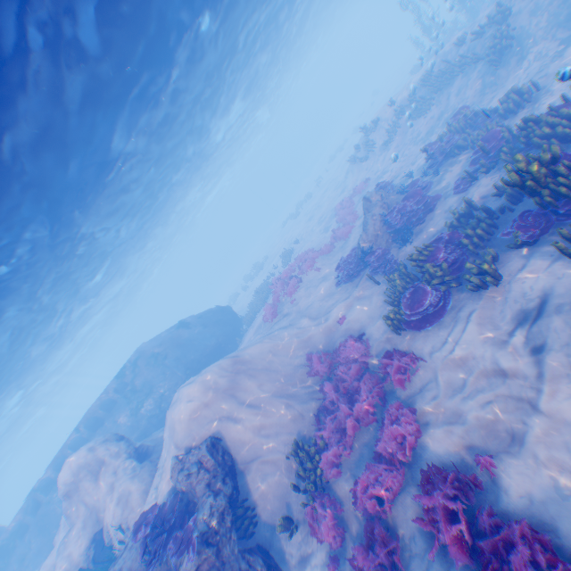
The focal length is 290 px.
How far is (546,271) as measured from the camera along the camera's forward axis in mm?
6504

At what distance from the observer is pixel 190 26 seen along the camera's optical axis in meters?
12.6

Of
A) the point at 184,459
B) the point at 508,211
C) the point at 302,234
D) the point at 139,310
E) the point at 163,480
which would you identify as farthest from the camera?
the point at 139,310

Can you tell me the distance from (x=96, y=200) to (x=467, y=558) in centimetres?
1919

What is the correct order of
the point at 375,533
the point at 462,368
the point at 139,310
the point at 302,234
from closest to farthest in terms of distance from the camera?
1. the point at 375,533
2. the point at 462,368
3. the point at 302,234
4. the point at 139,310

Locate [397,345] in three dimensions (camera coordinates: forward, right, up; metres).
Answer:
(9.22, 3.62, -1.94)

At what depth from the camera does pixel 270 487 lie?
870 centimetres

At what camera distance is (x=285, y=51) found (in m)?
31.6

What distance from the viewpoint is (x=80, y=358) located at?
4303 cm

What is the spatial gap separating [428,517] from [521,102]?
48.7 ft

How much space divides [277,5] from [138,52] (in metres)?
15.4

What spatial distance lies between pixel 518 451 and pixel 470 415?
1.05 metres

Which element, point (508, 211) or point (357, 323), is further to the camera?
point (357, 323)

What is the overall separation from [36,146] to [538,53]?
804 inches

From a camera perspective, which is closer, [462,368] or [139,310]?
[462,368]

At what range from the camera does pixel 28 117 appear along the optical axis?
27.5 feet

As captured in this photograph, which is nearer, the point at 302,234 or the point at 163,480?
the point at 163,480

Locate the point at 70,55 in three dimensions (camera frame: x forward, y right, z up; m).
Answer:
(8.26, -6.23, 6.64)

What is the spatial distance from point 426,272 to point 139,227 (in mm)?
24661

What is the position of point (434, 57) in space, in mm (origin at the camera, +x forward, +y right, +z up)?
(18953, 9921, 15133)

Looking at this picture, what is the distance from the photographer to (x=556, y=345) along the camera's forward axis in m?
5.62

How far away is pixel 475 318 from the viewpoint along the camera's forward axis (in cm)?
746

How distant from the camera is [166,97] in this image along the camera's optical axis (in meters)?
14.8
